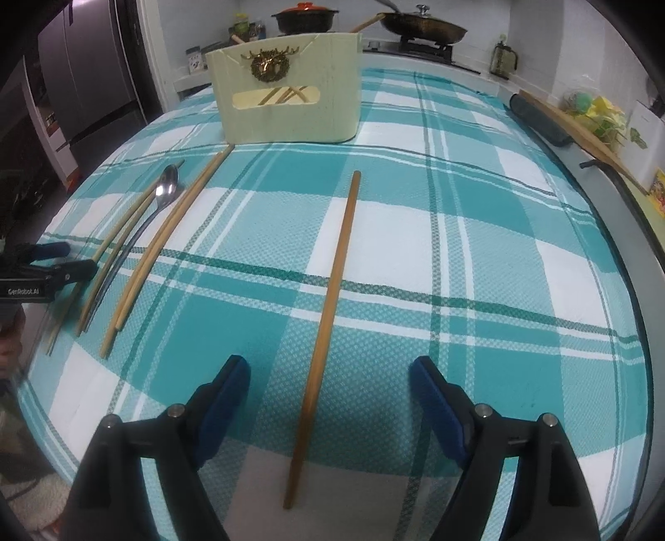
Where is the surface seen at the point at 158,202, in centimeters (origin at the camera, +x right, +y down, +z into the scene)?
(-16.3, -8.3, 19.6)

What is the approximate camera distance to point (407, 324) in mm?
130

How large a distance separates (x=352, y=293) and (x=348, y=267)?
0.018m

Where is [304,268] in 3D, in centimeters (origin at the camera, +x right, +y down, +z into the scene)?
(-1.4, -1.2, 15.2)

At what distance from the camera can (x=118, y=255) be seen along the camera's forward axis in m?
0.170

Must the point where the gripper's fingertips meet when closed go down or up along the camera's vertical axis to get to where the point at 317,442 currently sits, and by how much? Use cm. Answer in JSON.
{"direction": "down", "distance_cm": 3.3}

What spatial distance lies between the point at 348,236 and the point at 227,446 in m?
0.141

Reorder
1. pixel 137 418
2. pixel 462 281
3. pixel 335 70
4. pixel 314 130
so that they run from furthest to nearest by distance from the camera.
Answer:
pixel 314 130 > pixel 335 70 > pixel 462 281 > pixel 137 418

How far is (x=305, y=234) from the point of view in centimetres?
16.7

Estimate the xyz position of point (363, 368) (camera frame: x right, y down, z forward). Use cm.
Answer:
(1.7, 3.9, 11.9)

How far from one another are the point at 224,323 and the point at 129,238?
5.85 inches

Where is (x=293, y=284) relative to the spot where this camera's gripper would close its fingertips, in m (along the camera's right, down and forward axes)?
(-0.021, -0.039, 0.017)

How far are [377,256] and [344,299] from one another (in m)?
0.037

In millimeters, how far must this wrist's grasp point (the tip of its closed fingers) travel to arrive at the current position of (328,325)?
18

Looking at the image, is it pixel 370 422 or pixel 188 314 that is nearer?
pixel 370 422

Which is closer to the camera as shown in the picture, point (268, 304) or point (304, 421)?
point (304, 421)

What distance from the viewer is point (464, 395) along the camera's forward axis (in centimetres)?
7.9

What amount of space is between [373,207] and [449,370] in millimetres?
123

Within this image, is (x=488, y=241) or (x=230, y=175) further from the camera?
(x=230, y=175)

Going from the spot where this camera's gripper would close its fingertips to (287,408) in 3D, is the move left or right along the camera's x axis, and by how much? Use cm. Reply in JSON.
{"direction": "left", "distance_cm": 2.0}

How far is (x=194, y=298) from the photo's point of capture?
0.467ft

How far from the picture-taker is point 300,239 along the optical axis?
0.540 feet

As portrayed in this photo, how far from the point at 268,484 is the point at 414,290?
0.128 meters

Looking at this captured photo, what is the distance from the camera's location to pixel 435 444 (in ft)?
0.315

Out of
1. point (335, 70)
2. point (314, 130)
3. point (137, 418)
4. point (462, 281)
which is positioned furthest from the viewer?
point (314, 130)

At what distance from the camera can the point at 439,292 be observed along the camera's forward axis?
140 millimetres

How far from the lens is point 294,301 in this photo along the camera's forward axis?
0.459 ft
